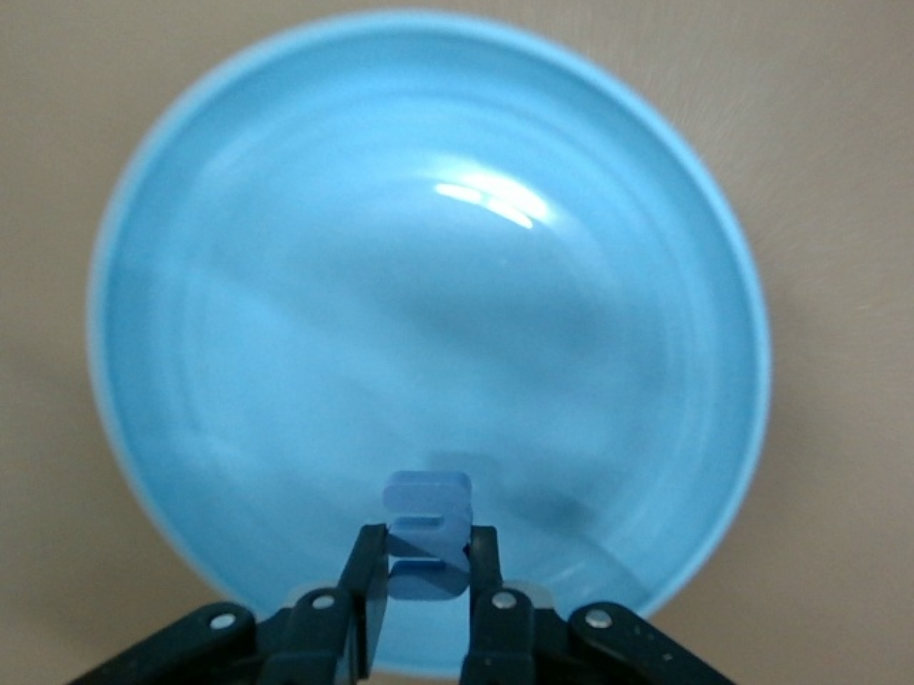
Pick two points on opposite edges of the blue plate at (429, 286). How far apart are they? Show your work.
Physical size ≈ 19.4 cm
Opposite edges: (89, 313), (766, 313)
Apparent size = 766 - 89 = 677 px
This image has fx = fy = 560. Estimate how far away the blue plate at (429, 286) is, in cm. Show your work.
Depth = focal length * physical size / apparent size = 560 * 19.4 / 677 = 16.0 cm
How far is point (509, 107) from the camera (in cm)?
14.9
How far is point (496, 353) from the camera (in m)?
0.175
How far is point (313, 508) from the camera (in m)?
0.196
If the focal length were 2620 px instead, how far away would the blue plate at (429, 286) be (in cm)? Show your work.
Depth = focal length * physical size / apparent size = 2620 * 19.4 / 677 = 75.1 cm
